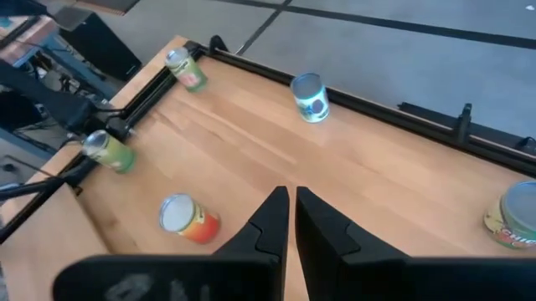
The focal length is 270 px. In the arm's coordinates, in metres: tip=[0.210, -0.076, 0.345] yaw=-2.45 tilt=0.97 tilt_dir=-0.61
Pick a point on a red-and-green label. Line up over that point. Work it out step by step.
Red-and-green label: pixel (507, 236)
Going straight down, the gripper lands at: (363, 282)
Offset right in the image ≈ 0.185 m
Offset up in the image ≈ 0.044 m
Image right, in the arm's axes = (cos(yaw), sin(yaw)) = (cos(-2.45), sin(-2.45)) = (-0.770, -0.638)
Image up, in the arm's axes = (-sin(yaw), cos(yaw)) = (0.638, -0.770)
Move = offset right × image right + offset up × image up = 0.185 × (-0.770, -0.638) + 0.044 × (0.638, -0.770) = (-0.114, -0.152) m
New position = tip + move = (0.210, -0.076) + (-0.114, -0.152) = (0.096, -0.228) m
Length of the move = √((-0.114)² + (-0.152)²) = 0.190 m
Already lined up (within 0.02 m)? 0.190 ≥ 0.02, so no
